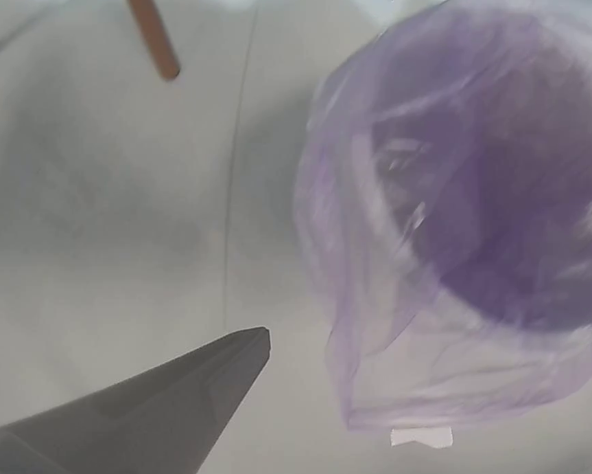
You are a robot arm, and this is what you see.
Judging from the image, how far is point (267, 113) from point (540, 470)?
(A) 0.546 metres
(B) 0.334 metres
(A)
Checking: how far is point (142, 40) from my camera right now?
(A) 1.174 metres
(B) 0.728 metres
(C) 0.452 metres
(C)
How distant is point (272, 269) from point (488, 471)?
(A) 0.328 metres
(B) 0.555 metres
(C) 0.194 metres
(A)
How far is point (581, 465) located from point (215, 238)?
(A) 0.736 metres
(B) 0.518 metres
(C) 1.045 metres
(B)
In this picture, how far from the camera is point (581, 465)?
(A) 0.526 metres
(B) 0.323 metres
(B)
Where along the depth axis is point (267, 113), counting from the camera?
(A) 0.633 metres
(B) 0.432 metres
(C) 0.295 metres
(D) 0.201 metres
(B)
